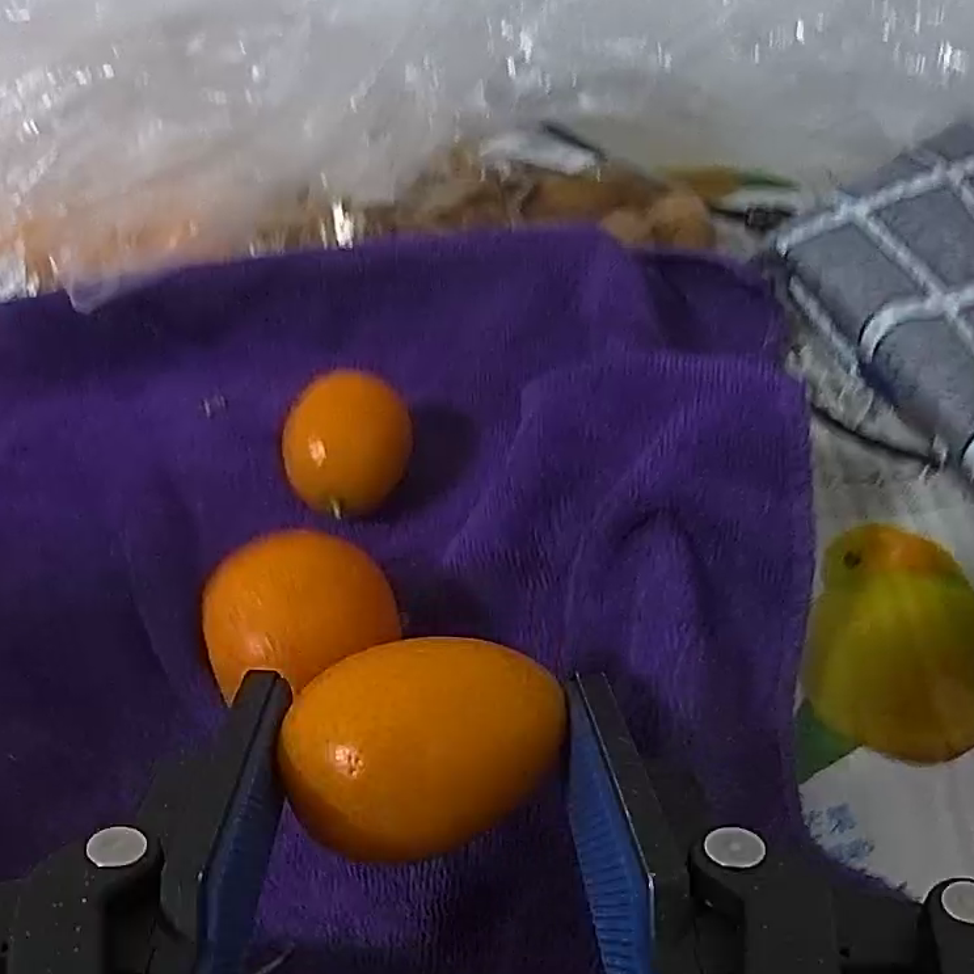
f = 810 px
how wide the fruit @ (412, 746) is? -> 1.6 inches
camera to the grey checked cloth @ (915, 273) distance pls -> 7.2 inches
Work out how far the fruit @ (412, 746) is from the camera's viewpoint. -> 3.9 inches
